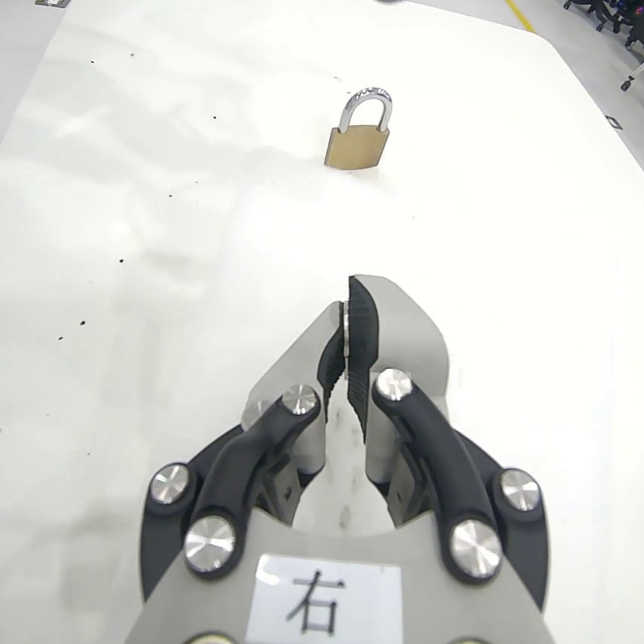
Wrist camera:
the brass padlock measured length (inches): 2.3
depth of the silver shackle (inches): 9.2
